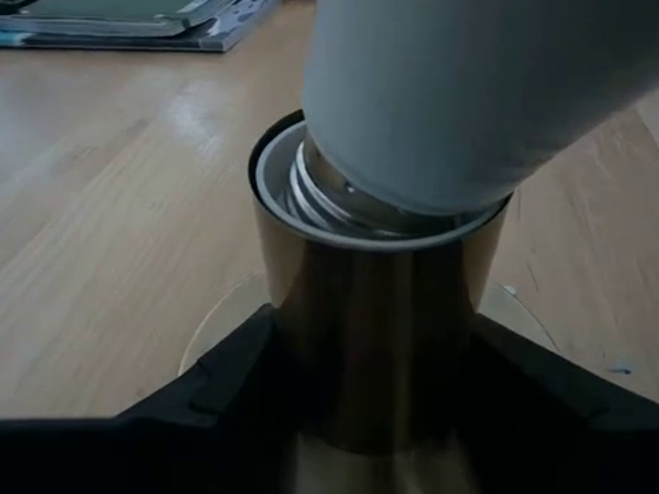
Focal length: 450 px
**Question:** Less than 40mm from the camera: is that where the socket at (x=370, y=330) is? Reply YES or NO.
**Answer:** NO

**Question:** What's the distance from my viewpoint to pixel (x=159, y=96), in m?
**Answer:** Roughly 0.273m.

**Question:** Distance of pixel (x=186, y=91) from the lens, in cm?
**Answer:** 27.8cm from the camera.

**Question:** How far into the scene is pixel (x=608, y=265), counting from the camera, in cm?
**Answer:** It's 15.2cm away.

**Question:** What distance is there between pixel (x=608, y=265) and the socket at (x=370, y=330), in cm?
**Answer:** Roughly 12.1cm in a straight line.

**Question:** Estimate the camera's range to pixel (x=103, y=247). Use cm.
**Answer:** Around 17.2cm.

